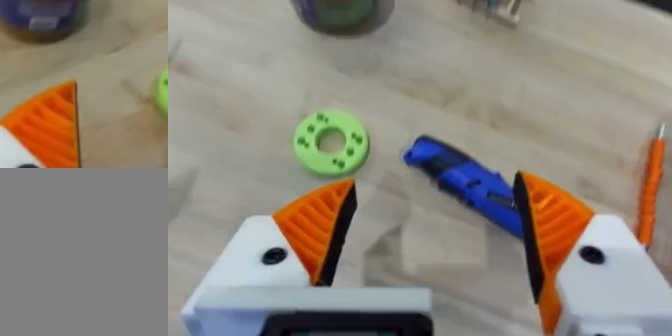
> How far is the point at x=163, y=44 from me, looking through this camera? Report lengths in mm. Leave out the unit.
545
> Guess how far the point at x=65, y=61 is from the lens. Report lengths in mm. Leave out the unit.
501
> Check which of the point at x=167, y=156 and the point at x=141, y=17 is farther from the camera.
point at x=141, y=17
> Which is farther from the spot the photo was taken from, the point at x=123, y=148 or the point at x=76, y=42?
point at x=76, y=42
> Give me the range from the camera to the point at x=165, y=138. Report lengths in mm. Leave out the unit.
454
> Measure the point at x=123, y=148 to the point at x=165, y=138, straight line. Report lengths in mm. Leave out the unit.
52
